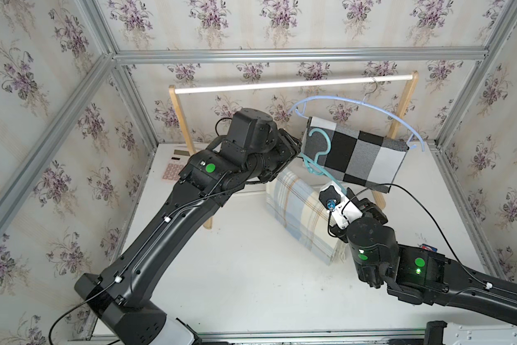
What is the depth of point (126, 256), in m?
0.418
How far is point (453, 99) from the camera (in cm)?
112.3
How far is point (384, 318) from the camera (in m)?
0.844
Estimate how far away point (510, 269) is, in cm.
91.9
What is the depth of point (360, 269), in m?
0.516
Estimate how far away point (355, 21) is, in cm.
92.1
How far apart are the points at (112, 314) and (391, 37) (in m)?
1.002
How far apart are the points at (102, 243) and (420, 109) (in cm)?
120.5
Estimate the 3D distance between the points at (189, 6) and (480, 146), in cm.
105.5
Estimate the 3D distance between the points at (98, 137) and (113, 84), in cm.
19.9
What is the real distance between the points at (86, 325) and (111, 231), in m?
0.273
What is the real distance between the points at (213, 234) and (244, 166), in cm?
55.5
